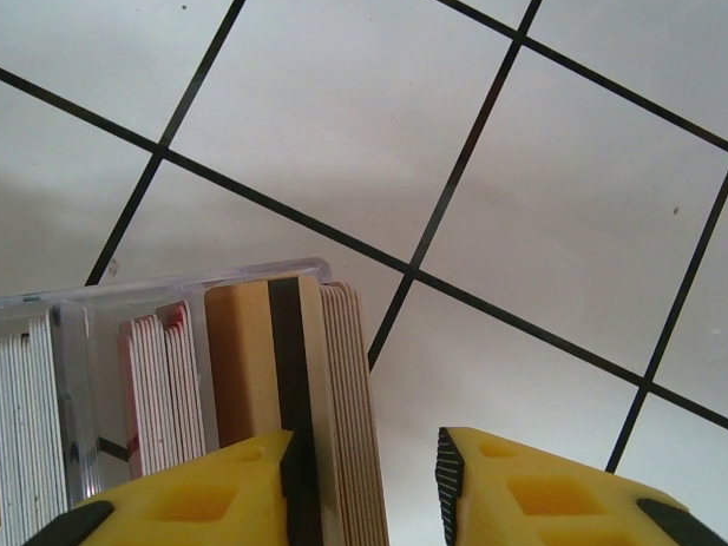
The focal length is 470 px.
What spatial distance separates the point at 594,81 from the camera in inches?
7.14

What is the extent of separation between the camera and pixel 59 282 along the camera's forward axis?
0.16m

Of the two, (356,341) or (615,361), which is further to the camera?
(615,361)

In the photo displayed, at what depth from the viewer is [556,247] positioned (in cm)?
17.6

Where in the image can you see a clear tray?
(162, 283)

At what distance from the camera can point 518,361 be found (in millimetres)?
172

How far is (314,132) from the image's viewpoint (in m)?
0.17

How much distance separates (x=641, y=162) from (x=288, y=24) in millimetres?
144

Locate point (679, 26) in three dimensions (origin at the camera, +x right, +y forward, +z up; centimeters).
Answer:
(12.5, 18.6, 9.8)

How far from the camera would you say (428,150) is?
174mm

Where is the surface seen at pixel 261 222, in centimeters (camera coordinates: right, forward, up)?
(-3.7, 16.7, 1.8)

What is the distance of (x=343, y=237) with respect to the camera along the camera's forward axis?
0.17 m

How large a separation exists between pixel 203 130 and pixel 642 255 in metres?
0.17

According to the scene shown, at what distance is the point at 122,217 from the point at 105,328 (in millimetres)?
39

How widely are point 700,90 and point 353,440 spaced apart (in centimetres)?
19.6

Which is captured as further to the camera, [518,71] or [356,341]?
[518,71]

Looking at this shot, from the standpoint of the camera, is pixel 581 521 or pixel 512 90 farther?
pixel 512 90

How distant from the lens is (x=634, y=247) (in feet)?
0.59
